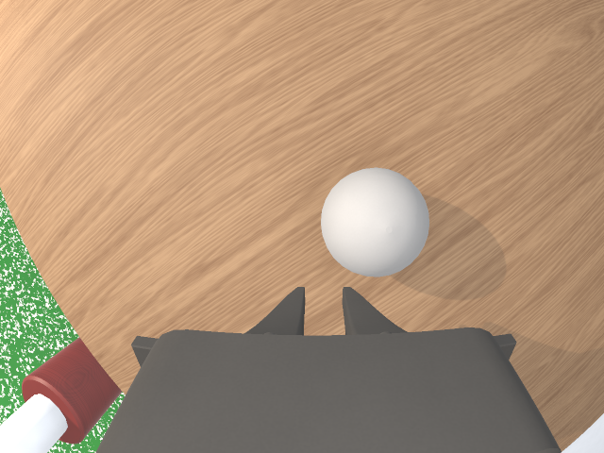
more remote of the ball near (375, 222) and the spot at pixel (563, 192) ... spot at pixel (563, 192)
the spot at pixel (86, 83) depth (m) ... 0.200
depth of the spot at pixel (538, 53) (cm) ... 19.2
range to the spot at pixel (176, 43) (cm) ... 19.7
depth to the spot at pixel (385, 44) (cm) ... 19.6
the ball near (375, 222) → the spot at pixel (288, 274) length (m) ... 0.088
